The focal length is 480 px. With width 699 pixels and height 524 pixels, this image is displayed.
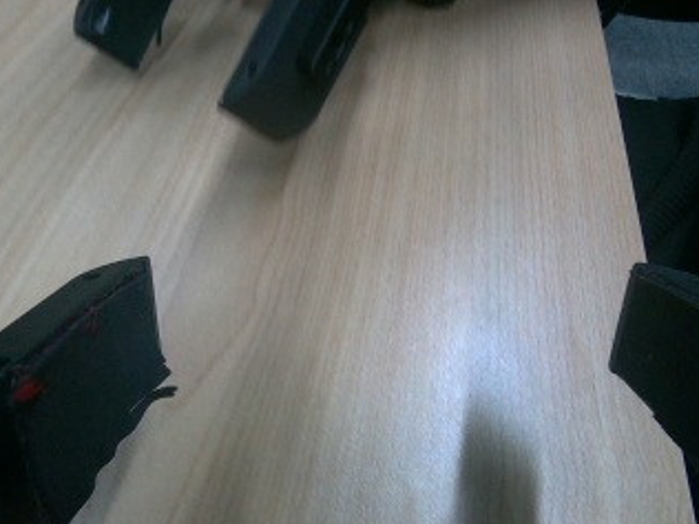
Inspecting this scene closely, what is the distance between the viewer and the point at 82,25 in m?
0.155

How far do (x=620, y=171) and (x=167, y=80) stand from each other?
16.9 centimetres

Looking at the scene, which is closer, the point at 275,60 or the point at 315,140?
the point at 275,60

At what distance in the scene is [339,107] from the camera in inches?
7.04

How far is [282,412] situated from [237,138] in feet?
0.315

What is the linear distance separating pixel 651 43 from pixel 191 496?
4.699ft

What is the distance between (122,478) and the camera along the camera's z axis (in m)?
0.107

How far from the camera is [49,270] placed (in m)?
0.133

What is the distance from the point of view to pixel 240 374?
0.122 metres

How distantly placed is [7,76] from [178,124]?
6.9 cm

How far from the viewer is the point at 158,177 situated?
0.154m

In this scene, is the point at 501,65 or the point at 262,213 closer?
the point at 262,213

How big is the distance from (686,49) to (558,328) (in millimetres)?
1377

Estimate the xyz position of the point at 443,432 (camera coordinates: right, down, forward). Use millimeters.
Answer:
(23, 42, 119)

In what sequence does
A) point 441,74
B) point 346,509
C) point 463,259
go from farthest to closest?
point 441,74
point 463,259
point 346,509

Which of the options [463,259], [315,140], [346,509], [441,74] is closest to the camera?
[346,509]

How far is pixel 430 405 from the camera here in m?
0.122

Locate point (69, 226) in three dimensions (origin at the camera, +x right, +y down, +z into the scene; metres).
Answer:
(-0.084, -0.011, 0.141)

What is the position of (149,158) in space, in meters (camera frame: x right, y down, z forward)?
(-0.067, -0.035, 0.158)

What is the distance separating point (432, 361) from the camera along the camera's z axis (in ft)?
0.421

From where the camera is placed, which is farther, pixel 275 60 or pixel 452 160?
pixel 452 160

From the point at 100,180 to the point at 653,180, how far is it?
215 millimetres

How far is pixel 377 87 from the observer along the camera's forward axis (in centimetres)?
18.6
